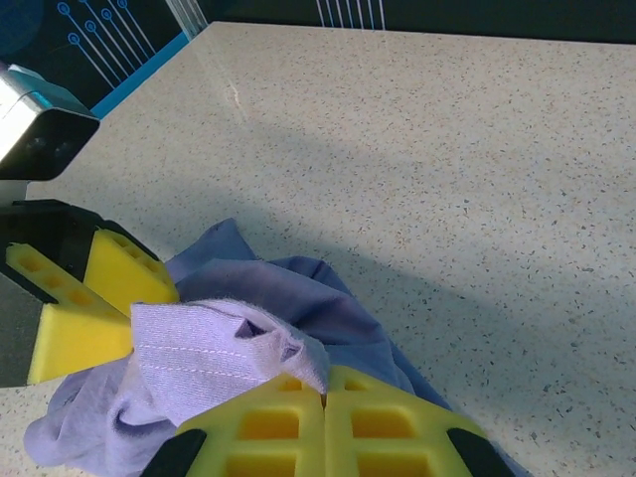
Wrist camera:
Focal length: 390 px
Operator: how far away is the point at (567, 234) from the camera in this shot
Report lengths in inches. No need to be exact. Say it as you would aloud.
Robot: Twelve inches.
Operator: I wonder if the point at (532, 145) is further away from the camera than the point at (97, 37). Yes or no?
Robot: No.
Operator: The point at (255, 95) — depth, in inches? No need to be exact. Say it as you would aloud.
Robot: Twenty-two inches.
Operator: What distance separates the point at (567, 234) from the point at (34, 261), in inches? No need to be exact. Say it as you would aloud.
Robot: Fourteen inches.
Operator: How much distance separates the camera from the point at (172, 376), in inches? No need to be exact. Say it as you would aloud.
Robot: Five inches.
Operator: Checking: how far is the point at (34, 261) from my camera right now, in inches? No need to be exact. Say it as you would aloud.
Robot: Six inches.
Operator: For this image, determine the depth of the point at (201, 403). Report lengths in inches. No need to be exact. Say it as you would aloud.
Robot: Five inches.
Operator: Next, the distance between the point at (97, 37) and the point at (201, 403). Report lengths in inches. No need to be exact. Say it as you would aloud.
Robot: Thirty inches.
